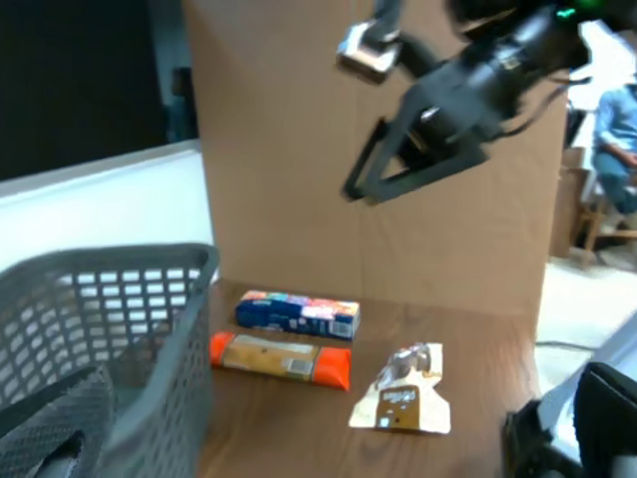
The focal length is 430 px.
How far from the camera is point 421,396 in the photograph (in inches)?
26.24

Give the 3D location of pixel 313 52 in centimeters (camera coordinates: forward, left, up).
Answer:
(92.4, 1.0, 40.1)

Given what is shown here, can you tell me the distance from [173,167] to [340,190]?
400 millimetres

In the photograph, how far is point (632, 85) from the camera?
289.1cm

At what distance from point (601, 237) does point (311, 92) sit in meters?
3.337

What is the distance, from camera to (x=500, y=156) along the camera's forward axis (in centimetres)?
87.9

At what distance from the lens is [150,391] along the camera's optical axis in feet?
1.148

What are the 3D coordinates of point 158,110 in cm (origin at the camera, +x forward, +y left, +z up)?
(103.4, 38.5, 30.9)

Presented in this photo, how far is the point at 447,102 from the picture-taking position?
29.6 centimetres

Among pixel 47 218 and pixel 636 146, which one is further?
pixel 636 146

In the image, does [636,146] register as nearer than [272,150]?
No

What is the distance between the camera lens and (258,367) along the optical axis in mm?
799

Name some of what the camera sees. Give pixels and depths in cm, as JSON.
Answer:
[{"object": "orange packet", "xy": [282, 359], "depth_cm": 80.2}, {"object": "brown cardboard wall", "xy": [369, 252], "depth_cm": 104.4}]

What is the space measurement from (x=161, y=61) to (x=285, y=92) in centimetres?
32.7

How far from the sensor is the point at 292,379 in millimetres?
788

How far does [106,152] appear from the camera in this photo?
89.1 cm

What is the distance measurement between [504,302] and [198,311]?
74.6cm

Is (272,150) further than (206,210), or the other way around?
(206,210)
